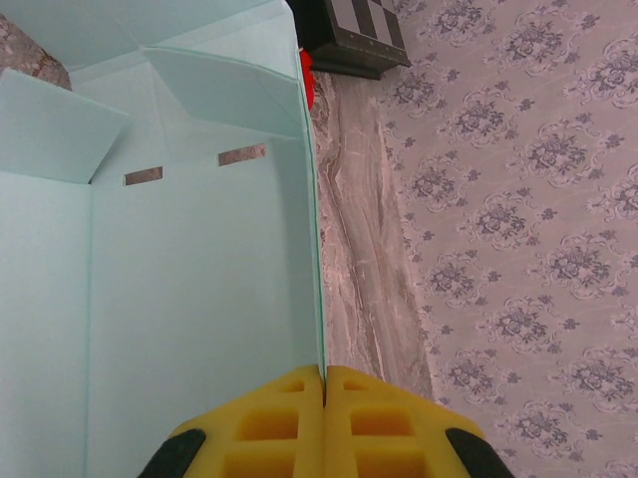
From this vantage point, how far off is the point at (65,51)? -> 16.0 centimeters.
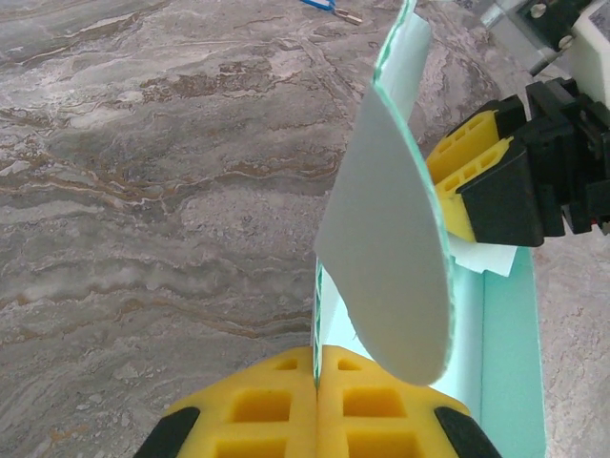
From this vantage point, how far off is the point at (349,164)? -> 6.5 centimeters.
